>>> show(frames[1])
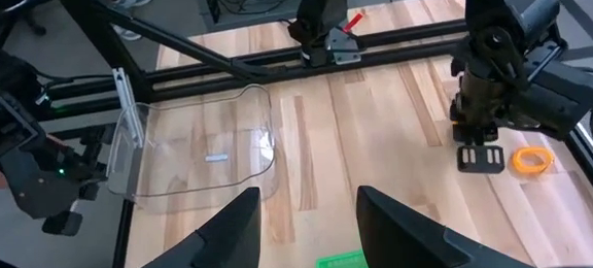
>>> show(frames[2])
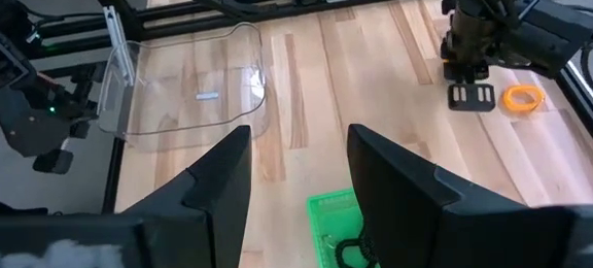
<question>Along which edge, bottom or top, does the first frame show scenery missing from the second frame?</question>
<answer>Top</answer>
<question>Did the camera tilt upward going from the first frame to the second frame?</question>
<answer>No</answer>
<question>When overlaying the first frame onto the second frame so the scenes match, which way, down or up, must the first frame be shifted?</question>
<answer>Up</answer>
